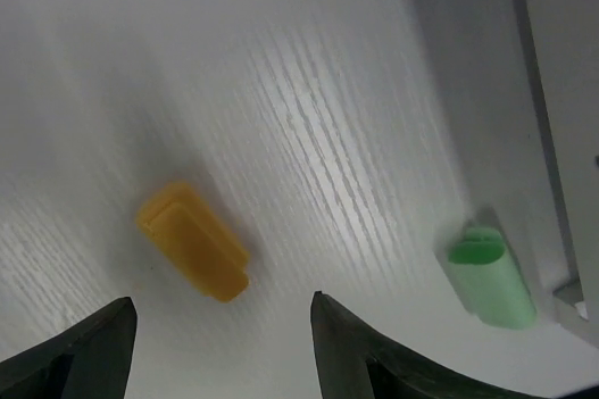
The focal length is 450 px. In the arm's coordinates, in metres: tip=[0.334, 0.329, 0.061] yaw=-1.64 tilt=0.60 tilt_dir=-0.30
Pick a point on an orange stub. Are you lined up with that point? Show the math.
Orange stub: pixel (176, 219)
Spot straight below the gripper: (217, 286)
Error right in the image ≈ -0.013 m
Error up in the image ≈ 0.026 m
Image right, in the arm's axes = (cos(yaw), sin(yaw)) = (cos(-1.64), sin(-1.64)) = (-0.069, -0.998)
Image up, in the arm's axes = (-sin(yaw), cos(yaw)) = (0.998, -0.069)
Move = error right × image right + error up × image up = -0.013 × (-0.069, -0.998) + 0.026 × (0.998, -0.069) = (0.027, 0.011) m
New position = tip + move = (0.334, 0.329) + (0.027, 0.011) = (0.361, 0.340) m
Distance to move = √(0.027² + 0.011²) = 0.029 m
Lined up (within 0.02 m)? 0.029 ≥ 0.02, so no
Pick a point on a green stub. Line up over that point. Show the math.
Green stub: pixel (484, 271)
Spot straight below the gripper: (217, 286)
Error right in the image ≈ 0.104 m
Error up in the image ≈ 0.001 m
Image right, in the arm's axes = (cos(yaw), sin(yaw)) = (cos(-1.64), sin(-1.64)) = (-0.069, -0.998)
Image up, in the arm's axes = (-sin(yaw), cos(yaw)) = (0.998, -0.069)
Move = error right × image right + error up × image up = 0.104 × (-0.069, -0.998) + 0.001 × (0.998, -0.069) = (-0.006, -0.104) m
New position = tip + move = (0.334, 0.329) + (-0.006, -0.104) = (0.328, 0.225) m
Distance to move = √((-0.006)² + (-0.104)²) = 0.104 m
Lined up before the move (within 0.02 m)? 0.104 ≥ 0.02, so no
